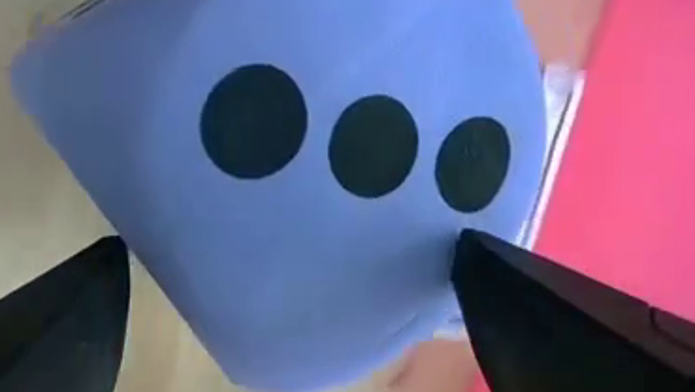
How far back from the lens is pixel [134, 42]? A rough figure will do.
82 mm
How far does pixel [390, 151] lie from the point of view of this shot? A rough figure will do.
101 mm
Who's closer to the camera, pixel [339, 360] or pixel [675, 68]?
pixel [339, 360]
